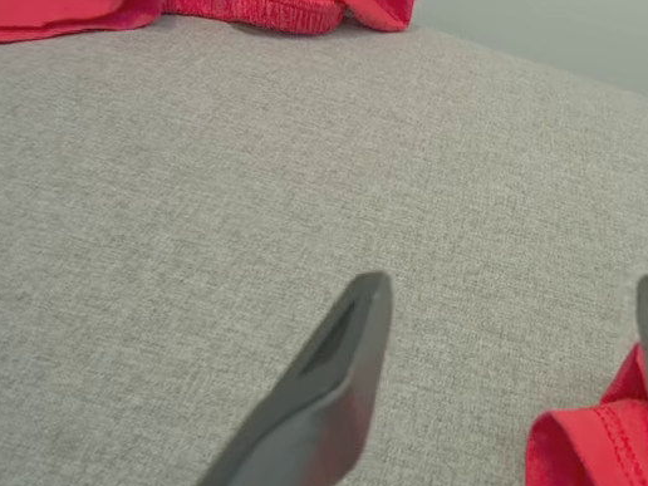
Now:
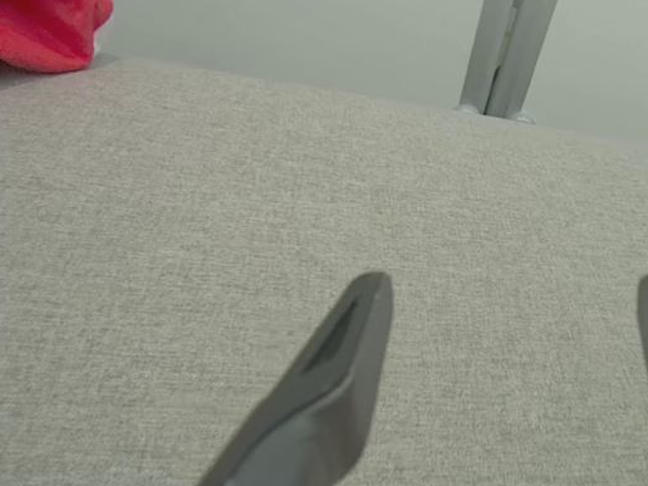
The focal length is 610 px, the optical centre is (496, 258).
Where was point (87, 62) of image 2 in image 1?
[405, 25]
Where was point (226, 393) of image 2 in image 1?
[556, 304]
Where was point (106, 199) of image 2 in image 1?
[444, 137]
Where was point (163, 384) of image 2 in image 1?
[510, 287]
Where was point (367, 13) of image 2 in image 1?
[598, 10]
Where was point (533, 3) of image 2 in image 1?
out of view
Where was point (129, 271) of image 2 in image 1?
[472, 197]
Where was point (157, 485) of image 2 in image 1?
[515, 360]
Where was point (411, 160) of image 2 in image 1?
out of view
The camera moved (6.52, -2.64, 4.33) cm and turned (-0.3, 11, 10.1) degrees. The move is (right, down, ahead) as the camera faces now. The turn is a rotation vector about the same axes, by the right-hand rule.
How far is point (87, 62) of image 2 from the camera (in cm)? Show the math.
Same point in image 1: (405, 25)
Lens distortion: too large to triangulate
Depth by eye ≈ 32.5 cm
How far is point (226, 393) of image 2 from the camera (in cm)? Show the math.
Same point in image 1: (556, 304)
Lens distortion: small
Corrected for the turn = (556, 304) rotated by (0.3, -11, -10.1) degrees = (446, 300)
Parallax in x = 446 - 226 = 220 px
Pixels from centre = 446 - 496 = -50 px
Depth = (focal length × move right - pixels from centre × move ahead) / parallax = (610 × 6.52 - (-50) × 4.33) / 220 = (3977.2 - (-216.5)) / 220 = 4193.7 / 220 = 19.1 cm
